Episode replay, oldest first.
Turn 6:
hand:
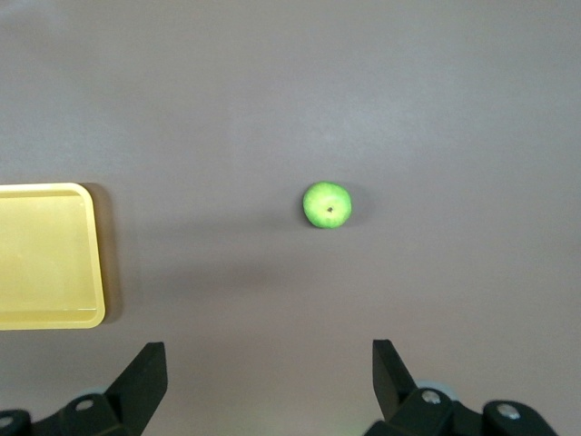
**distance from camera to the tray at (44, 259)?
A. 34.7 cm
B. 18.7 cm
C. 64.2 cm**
C

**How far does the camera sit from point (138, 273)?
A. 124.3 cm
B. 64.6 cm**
B

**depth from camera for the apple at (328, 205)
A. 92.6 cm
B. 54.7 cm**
B

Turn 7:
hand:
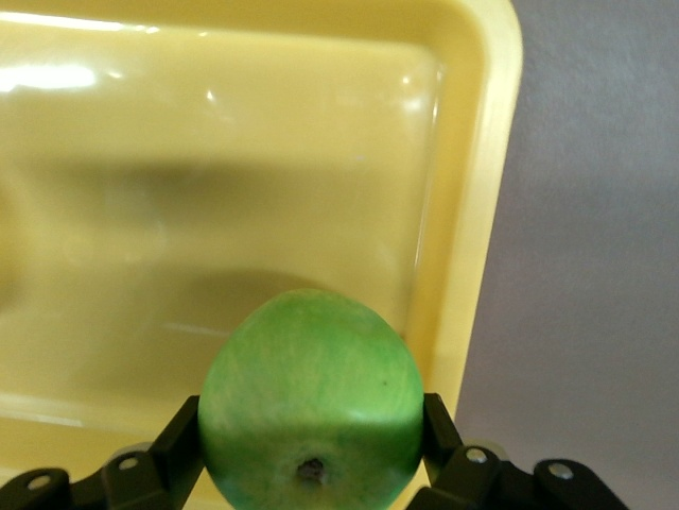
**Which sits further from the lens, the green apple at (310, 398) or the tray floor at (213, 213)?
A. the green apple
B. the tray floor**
B

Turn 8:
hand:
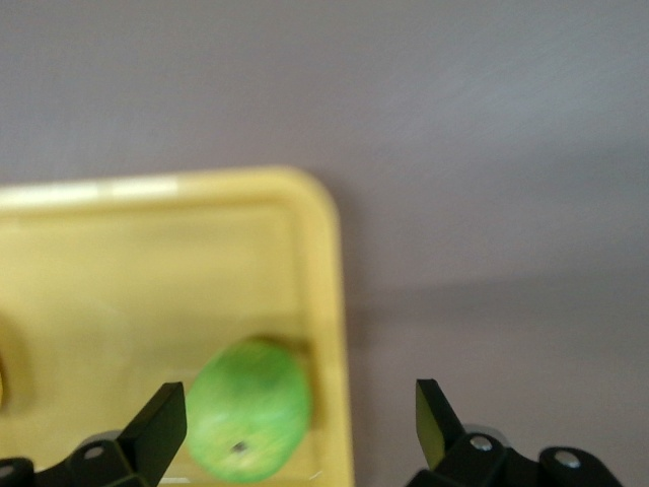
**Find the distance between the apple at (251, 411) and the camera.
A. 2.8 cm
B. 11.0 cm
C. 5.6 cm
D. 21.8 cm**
D

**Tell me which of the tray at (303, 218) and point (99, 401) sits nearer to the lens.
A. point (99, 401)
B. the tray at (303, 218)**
B

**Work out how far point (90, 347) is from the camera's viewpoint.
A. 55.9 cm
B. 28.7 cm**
B

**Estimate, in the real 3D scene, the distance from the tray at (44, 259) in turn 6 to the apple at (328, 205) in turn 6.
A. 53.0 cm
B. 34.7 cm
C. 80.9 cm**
A

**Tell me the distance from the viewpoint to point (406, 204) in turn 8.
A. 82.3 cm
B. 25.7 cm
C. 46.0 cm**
B

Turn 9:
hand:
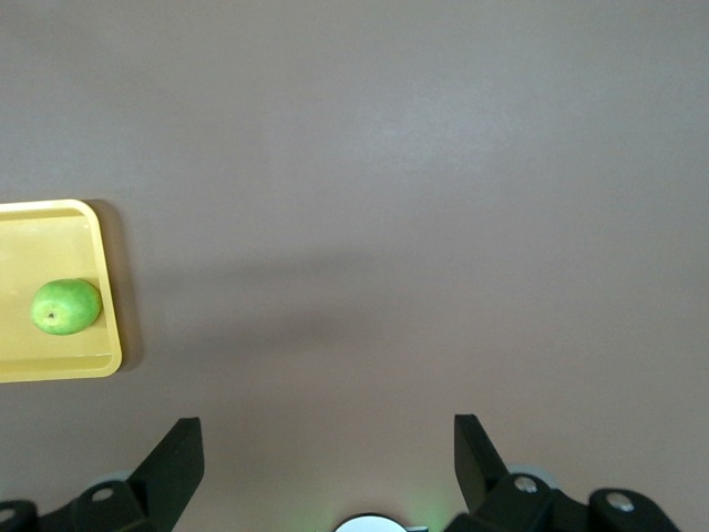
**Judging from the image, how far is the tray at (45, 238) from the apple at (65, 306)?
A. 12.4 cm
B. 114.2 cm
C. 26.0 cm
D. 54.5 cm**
A

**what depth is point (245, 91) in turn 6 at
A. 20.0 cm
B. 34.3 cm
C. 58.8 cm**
C

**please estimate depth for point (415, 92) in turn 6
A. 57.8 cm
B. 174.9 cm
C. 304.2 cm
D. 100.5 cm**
A

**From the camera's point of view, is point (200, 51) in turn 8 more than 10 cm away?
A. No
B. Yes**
B

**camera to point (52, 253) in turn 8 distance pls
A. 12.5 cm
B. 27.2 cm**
B

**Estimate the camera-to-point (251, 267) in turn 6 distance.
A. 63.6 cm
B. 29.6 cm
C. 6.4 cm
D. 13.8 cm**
A

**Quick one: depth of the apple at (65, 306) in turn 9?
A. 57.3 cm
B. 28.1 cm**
A

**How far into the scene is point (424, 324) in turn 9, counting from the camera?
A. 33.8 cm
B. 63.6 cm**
B

